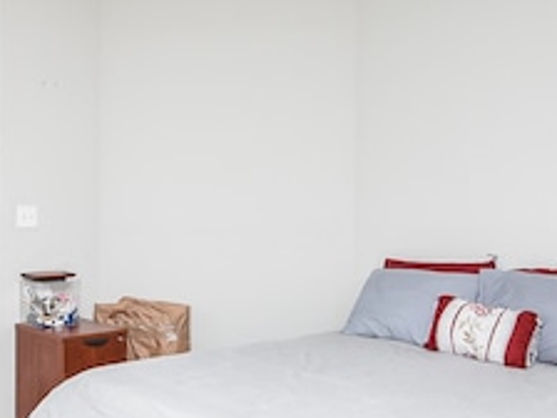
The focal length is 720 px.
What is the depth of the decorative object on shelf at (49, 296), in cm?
374.2
